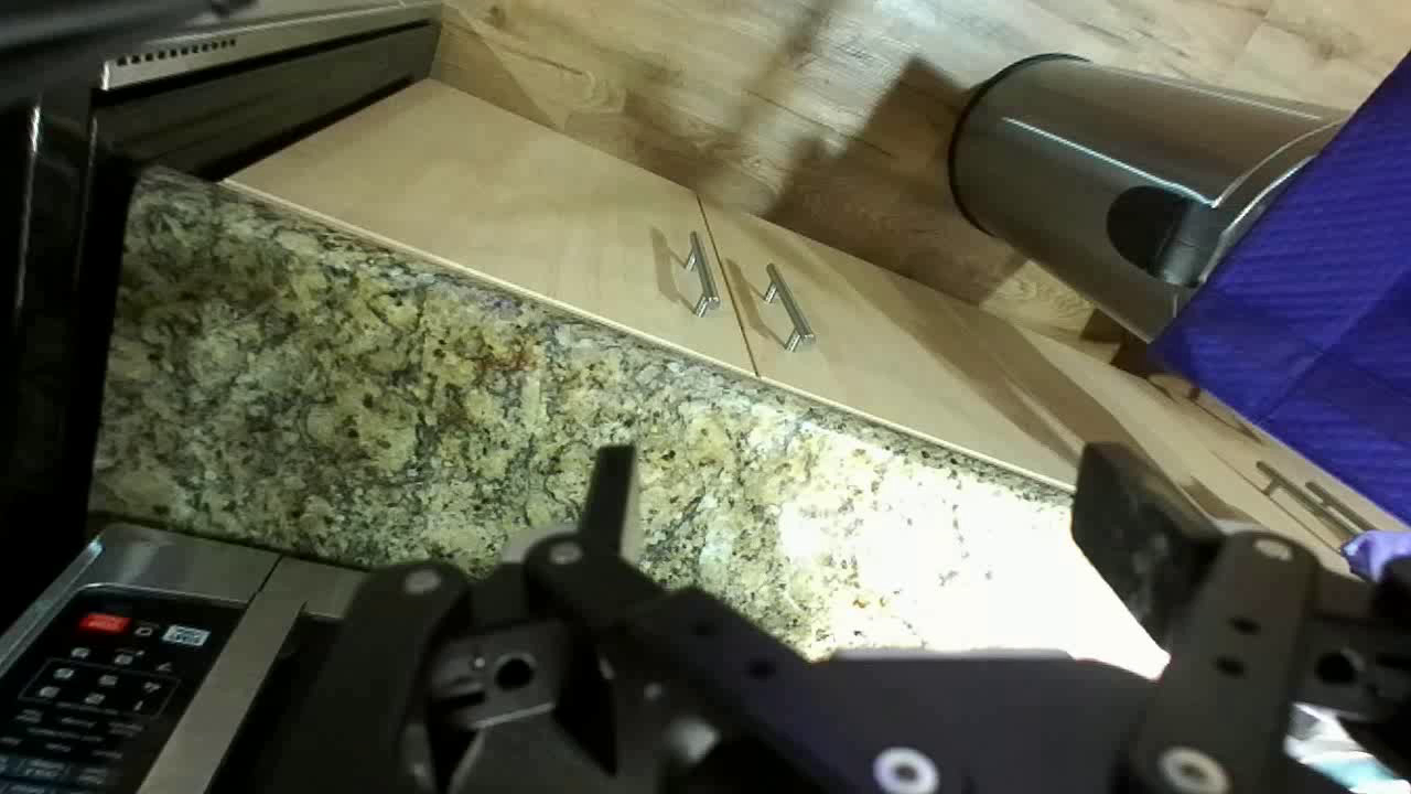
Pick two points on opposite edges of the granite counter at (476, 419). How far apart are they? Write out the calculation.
Actual size ≈ 65.3 cm
Edges: (113, 336), (1058, 552)
Size in the image = √((1058 − 113)² + (552 − 336)²) = 969 px
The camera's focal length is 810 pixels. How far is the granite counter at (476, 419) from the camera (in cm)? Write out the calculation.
Distance = focal length × actual size ÷ size in the image = 810 × 65.3 ÷ 969 = 54.6 cm
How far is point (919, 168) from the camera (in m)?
1.342
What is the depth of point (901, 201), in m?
1.363
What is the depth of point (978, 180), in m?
1.237
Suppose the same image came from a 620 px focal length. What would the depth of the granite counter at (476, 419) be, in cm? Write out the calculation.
Distance = focal length × actual size ÷ size in the image = 620 × 65.3 ÷ 969 = 41.8 cm
